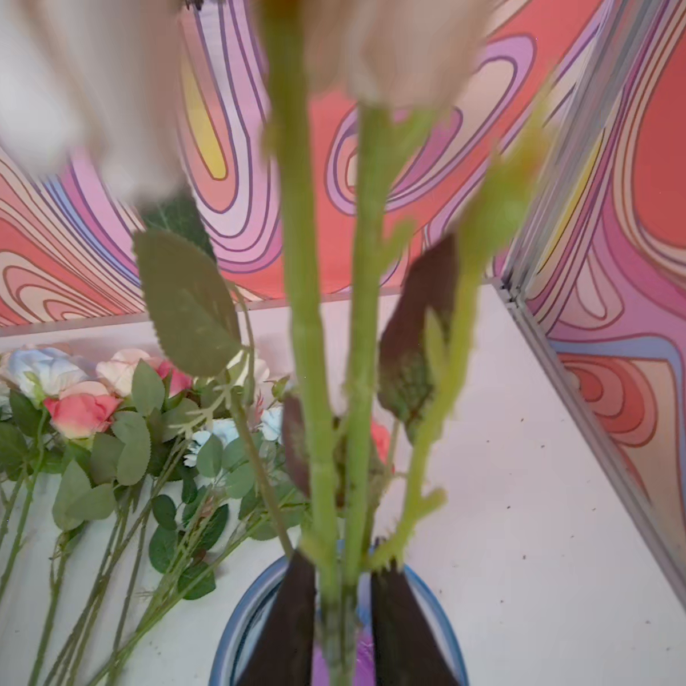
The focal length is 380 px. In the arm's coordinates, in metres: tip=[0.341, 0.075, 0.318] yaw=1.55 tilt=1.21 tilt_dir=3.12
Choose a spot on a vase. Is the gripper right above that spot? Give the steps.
Vase: at (253, 608)
Going straight down, the gripper lands at: (331, 560)
Error right in the picture ≈ -0.035 m
Error up in the picture ≈ 0.006 m, ignoring height (the point only appears below the landing spot because of the viewpoint)
Picture right, in the arm's axes = (cos(yaw), sin(yaw)) = (cos(1.55), sin(1.55)) = (0.021, 1.000)
Picture up, in the arm's axes = (-sin(yaw), cos(yaw)) = (-1.000, 0.021)
Move = error right * picture right + error up * picture up = -0.035 * (0.021, 1.000) + 0.006 * (-1.000, 0.021) = (-0.007, -0.035) m
Goal = tip + move = (0.341, 0.075) + (-0.007, -0.035) = (0.334, 0.040) m
Distance to move = sqrt((-0.007)^2 + (-0.035)^2) = 0.036 m
Lined up (within 0.02 m)? 0.036 >= 0.02, so no
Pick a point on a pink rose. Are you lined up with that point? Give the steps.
Pink rose: at (86, 406)
Going straight down, the gripper lands at: (331, 560)
Error right in the picture ≈ -0.272 m
Error up in the picture ≈ 0.213 m
Picture right, in the arm's axes = (cos(yaw), sin(yaw)) = (cos(1.55), sin(1.55)) = (0.021, 1.000)
Picture up, in the arm's axes = (-sin(yaw), cos(yaw)) = (-1.000, 0.021)
Move = error right * picture right + error up * picture up = -0.272 * (0.021, 1.000) + 0.213 * (-1.000, 0.021) = (-0.219, -0.268) m
Goal = tip + move = (0.341, 0.075) + (-0.219, -0.268) = (0.122, -0.193) m
Distance to move = sqrt((-0.219)^2 + (-0.268)^2) = 0.346 m
Lined up (within 0.02 m)? 0.346 >= 0.02, so no
